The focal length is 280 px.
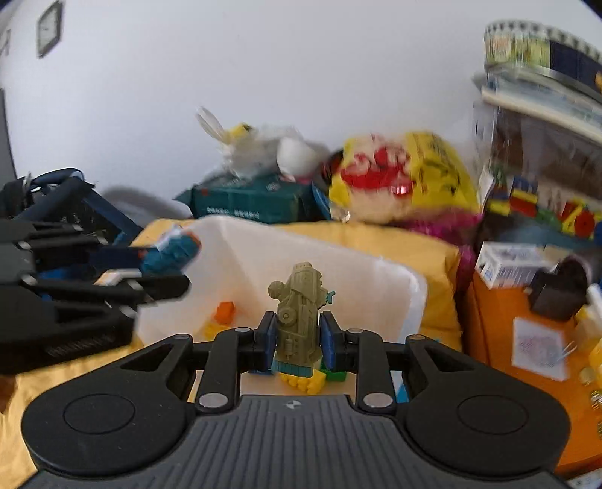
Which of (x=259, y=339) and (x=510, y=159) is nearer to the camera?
(x=259, y=339)

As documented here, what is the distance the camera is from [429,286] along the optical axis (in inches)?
12.29

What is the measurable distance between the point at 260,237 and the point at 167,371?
25.6 cm

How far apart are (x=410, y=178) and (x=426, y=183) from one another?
2.7 cm

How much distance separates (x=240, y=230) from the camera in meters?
0.328

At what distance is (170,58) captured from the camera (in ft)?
1.964

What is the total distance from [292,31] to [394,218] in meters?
0.490

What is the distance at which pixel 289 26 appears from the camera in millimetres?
493

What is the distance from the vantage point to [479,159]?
15.25 inches

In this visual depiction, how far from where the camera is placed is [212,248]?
34.3cm

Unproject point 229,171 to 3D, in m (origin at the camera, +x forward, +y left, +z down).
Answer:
(0.628, 0.160, -0.190)

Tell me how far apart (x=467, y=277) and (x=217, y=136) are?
515 millimetres

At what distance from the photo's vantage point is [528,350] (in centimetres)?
19.3

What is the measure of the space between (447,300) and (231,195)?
0.452 metres

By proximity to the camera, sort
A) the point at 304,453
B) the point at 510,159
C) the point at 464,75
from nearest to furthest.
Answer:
the point at 304,453, the point at 510,159, the point at 464,75

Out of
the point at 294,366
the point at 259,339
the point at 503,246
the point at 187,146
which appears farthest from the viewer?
the point at 187,146

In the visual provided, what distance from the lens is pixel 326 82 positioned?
55.1 cm

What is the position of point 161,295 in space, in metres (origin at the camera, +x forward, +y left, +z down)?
(0.156, 0.084, 0.026)

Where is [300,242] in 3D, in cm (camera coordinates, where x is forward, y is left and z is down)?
(29.0, -0.2, -1.0)

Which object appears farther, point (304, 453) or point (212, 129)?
point (212, 129)

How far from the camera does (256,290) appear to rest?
0.362 meters

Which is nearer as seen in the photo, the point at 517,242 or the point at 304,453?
the point at 304,453

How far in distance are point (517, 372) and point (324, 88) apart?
0.631 metres
